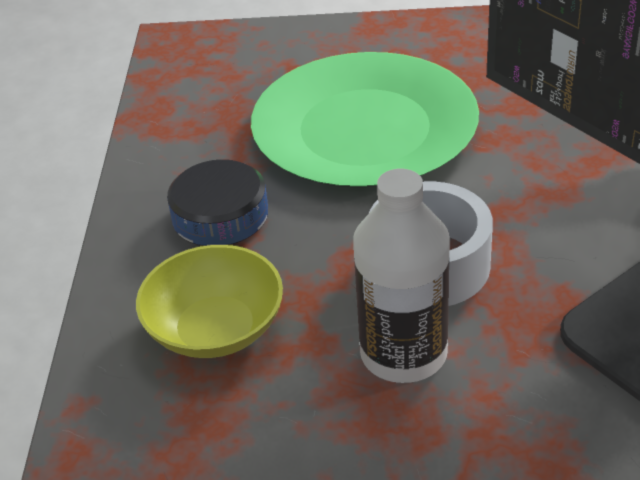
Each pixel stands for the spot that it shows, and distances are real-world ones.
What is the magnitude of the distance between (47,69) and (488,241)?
1.904 meters

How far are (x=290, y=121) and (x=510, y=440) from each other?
0.415m

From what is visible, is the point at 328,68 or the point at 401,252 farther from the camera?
the point at 328,68

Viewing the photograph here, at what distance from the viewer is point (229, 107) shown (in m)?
1.072

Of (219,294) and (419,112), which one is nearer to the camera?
(219,294)

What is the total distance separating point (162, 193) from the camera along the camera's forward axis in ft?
3.208

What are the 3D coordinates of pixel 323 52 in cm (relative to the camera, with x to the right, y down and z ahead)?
(0.4, -19.8, 113.6)

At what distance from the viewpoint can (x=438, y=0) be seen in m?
2.645

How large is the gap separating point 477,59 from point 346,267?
1.092 ft

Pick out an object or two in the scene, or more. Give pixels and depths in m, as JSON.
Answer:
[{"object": "bottle", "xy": [402, 282], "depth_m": 0.724}, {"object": "bowl", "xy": [209, 300], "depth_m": 0.865}]

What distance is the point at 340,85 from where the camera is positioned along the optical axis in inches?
42.34

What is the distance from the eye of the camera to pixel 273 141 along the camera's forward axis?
100.1 centimetres

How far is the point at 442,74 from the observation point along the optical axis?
3.478 feet

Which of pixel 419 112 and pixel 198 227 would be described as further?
pixel 419 112

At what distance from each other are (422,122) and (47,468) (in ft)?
1.576

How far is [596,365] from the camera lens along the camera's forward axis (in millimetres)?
785

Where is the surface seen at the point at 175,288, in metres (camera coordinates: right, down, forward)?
(-0.116, 0.039, 0.861)

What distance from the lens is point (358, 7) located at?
2646 millimetres
